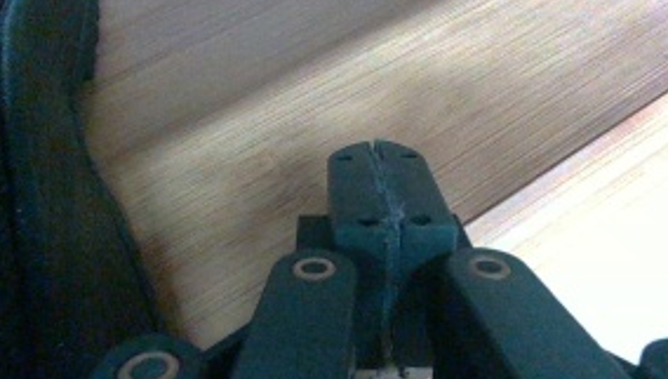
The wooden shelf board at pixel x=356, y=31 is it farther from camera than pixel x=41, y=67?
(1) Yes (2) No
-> 1
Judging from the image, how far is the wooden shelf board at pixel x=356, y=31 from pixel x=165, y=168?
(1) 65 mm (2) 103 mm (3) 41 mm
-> 1
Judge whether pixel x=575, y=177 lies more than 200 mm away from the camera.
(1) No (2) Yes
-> 1
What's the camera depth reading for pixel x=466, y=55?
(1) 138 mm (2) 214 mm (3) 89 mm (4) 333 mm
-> 1
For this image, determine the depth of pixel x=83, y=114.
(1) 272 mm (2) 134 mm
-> 2
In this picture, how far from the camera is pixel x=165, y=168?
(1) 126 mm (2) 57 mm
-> 1
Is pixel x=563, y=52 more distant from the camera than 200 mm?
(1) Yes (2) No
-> 2
